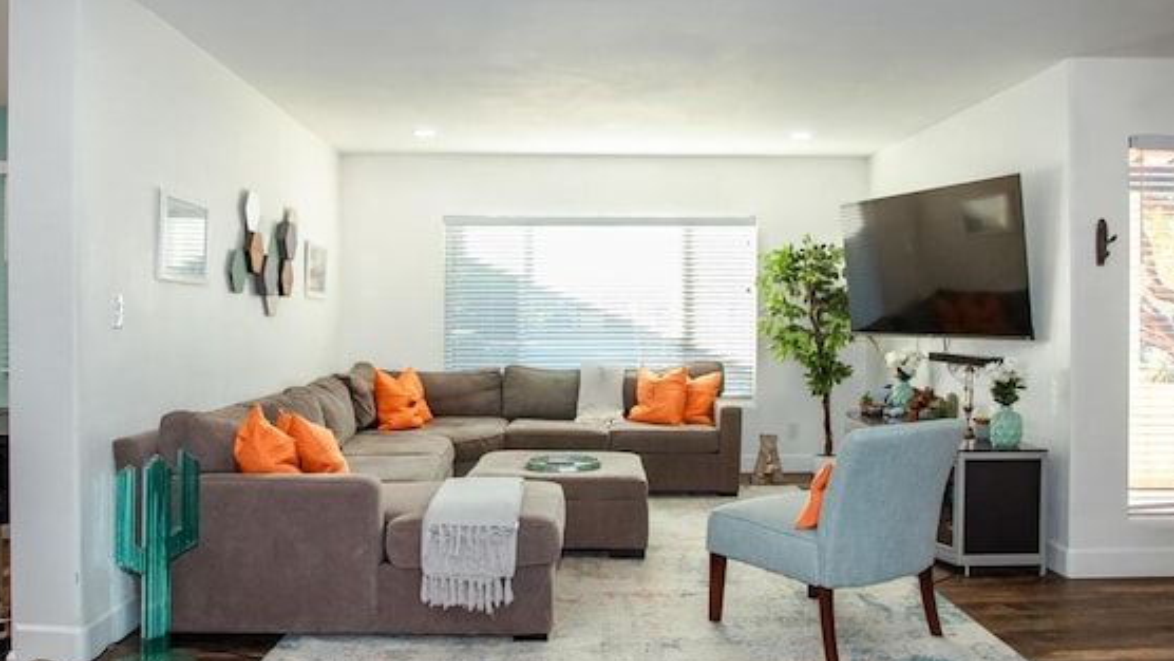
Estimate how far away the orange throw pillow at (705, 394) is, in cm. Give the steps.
Edges: (707, 372), (701, 425)
True size ≈ 37.9 cm
Size in pixels = √((707 − 701)² + (425 − 372)²) = 53 px
Focal length ≈ 980 px
Depth = focal length × true size ÷ size in pixels = 980 × 37.9 ÷ 53 = 700.8 cm
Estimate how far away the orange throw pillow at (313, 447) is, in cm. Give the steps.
Edges: (280, 414), (349, 471)
True size ≈ 37.9 cm
Size in pixels = √((349 − 280)² + (471 − 414)²) = 89 px
Depth = focal length × true size ÷ size in pixels = 980 × 37.9 ÷ 89 = 417.3 cm
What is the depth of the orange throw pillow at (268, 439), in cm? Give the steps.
Edges: (258, 405), (258, 475)
True size ≈ 28.2 cm
Size in pixels = 475 − 405 = 70 px
Depth = focal length × true size ÷ size in pixels = 980 × 28.2 ÷ 70 = 394.8 cm
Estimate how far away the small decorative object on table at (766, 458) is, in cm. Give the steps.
Edges: (768, 433), (767, 484)
True size ≈ 38.7 cm
Size in pixels = √((768 − 767)² + (484 − 433)²) = 51 px
Depth = focal length × true size ÷ size in pixels = 980 × 38.7 ÷ 51 = 743.6 cm
